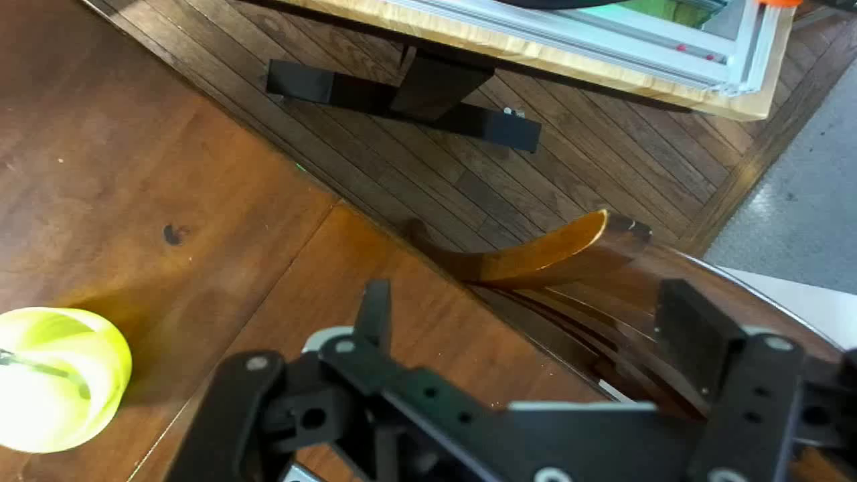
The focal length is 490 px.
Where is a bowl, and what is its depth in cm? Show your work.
Location: (120, 374)
Edges: (65, 308), (65, 450)
Span in the image = 450 - 308 = 142 px
Actual span ≈ 11.0 cm
Depth = focal length × actual span / span in the image = 490 × 11.0 / 142 = 38.0 cm
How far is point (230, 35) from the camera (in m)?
1.166
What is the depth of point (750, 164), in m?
1.446
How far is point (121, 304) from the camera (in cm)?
44.1
